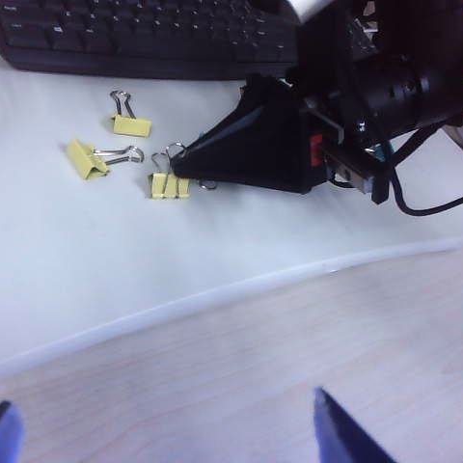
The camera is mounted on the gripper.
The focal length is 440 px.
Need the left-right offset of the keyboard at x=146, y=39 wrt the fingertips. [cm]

left by 4.3 cm

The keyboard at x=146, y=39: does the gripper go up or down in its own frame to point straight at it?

up

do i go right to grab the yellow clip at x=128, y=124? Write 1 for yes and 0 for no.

0

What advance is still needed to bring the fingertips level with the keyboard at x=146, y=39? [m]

approximately 0.320 m

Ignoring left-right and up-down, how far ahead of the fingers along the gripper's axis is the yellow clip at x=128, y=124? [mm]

approximately 237 mm

